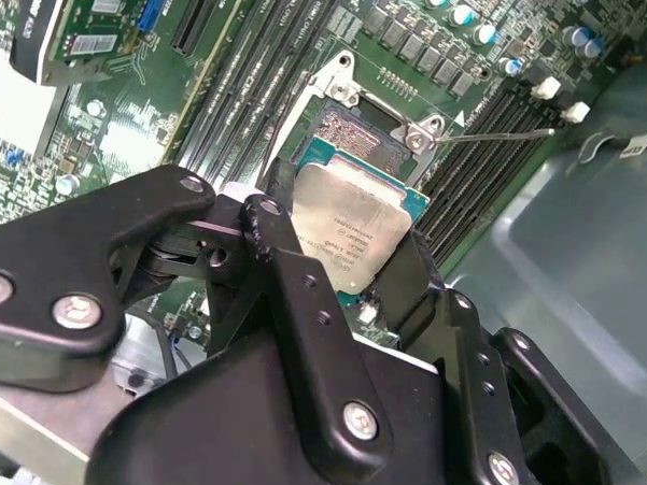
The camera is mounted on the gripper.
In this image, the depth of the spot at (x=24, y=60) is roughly fourteen centimetres.
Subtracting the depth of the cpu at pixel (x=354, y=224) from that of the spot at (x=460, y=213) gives ten centimetres.
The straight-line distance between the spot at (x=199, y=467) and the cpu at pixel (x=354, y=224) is ten centimetres.
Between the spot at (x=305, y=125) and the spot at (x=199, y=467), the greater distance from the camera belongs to the spot at (x=305, y=125).
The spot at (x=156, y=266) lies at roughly ten centimetres from the camera.
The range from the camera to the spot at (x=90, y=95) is twenty-one centimetres.
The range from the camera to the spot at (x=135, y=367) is thirty centimetres.
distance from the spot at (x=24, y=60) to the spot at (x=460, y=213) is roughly twenty-one centimetres
